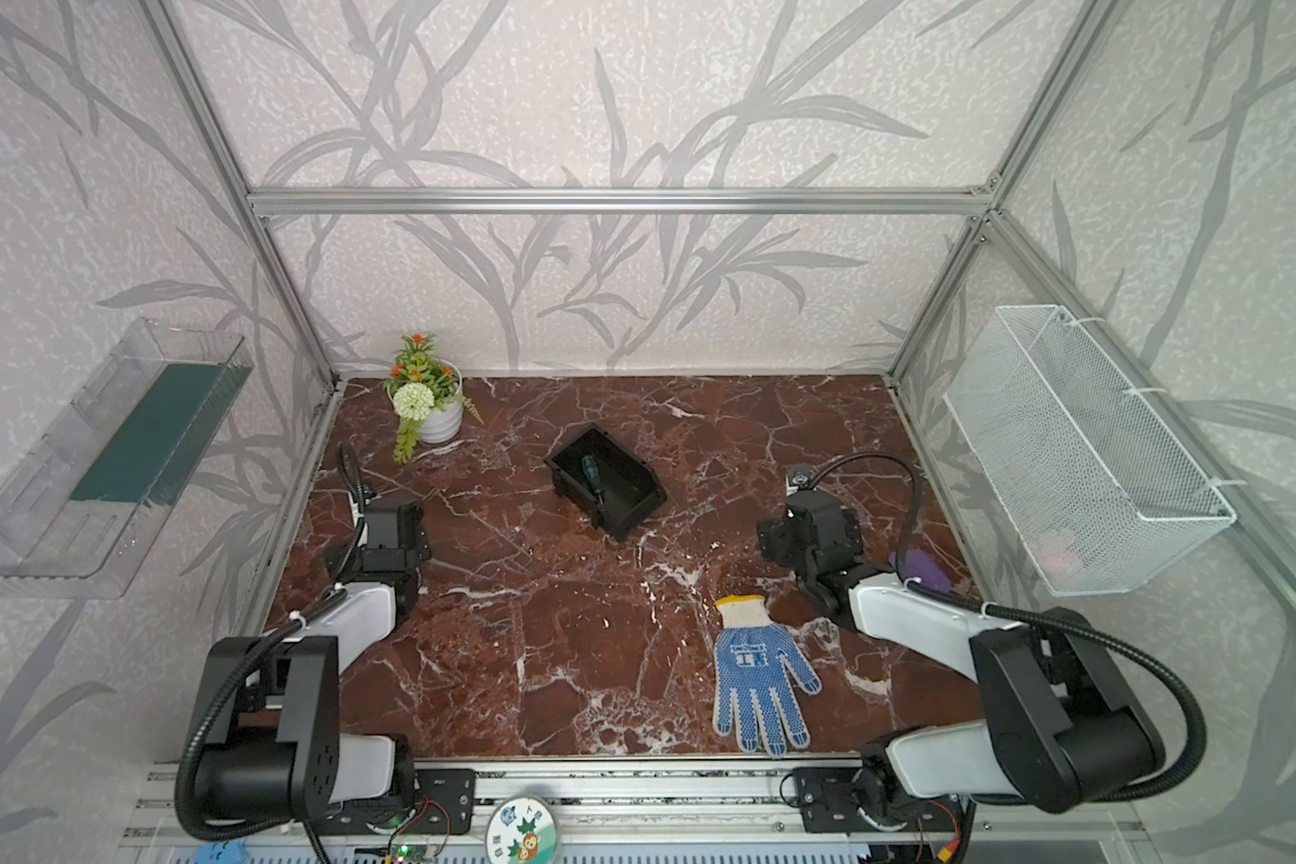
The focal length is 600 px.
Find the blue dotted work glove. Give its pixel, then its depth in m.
(756, 661), 0.863 m
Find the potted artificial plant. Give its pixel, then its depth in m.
(423, 389), 0.990 m
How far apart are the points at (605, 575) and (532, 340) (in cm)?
50.9
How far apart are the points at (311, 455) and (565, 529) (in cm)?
53.0
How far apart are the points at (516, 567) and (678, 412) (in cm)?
44.7
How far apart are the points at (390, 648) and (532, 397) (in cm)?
53.4
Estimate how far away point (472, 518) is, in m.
1.027
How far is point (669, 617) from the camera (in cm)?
91.4
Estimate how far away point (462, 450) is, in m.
1.116
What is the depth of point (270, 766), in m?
0.427
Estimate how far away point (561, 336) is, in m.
1.210
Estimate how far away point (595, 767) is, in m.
0.794
